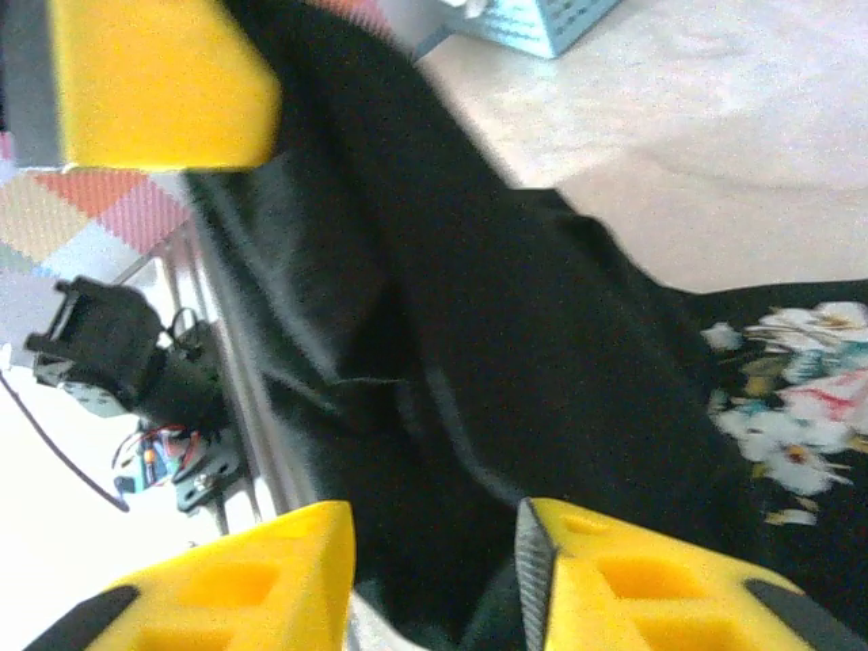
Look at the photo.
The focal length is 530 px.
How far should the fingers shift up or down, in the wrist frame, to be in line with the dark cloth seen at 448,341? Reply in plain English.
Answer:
That's 1.1 inches up, gripper frame.
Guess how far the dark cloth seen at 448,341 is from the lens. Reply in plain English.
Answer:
I'd say 3.8 inches.
